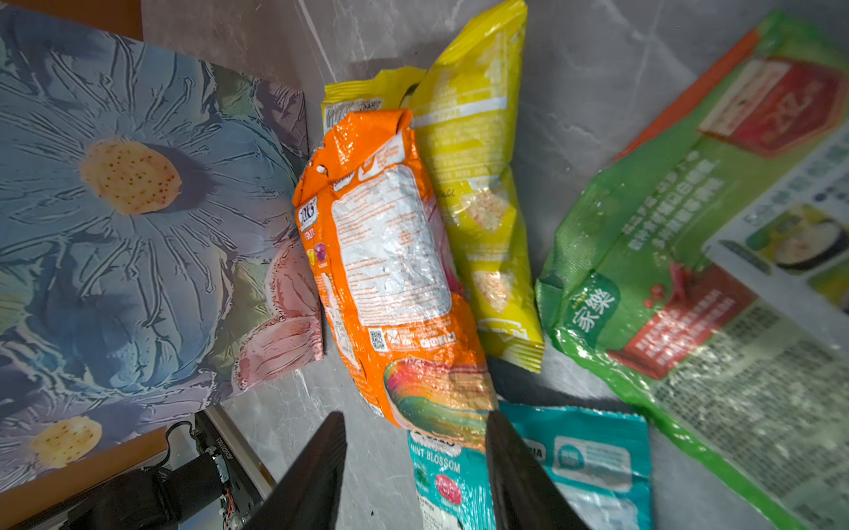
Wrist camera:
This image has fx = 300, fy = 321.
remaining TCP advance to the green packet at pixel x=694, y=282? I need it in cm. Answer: 3.2 cm
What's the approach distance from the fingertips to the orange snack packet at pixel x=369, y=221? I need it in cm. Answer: 6.3 cm
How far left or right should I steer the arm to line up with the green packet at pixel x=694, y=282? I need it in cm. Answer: right 10.1 cm
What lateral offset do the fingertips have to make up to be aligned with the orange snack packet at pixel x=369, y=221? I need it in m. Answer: left 0.022 m
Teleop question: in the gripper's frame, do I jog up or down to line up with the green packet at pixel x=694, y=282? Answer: up
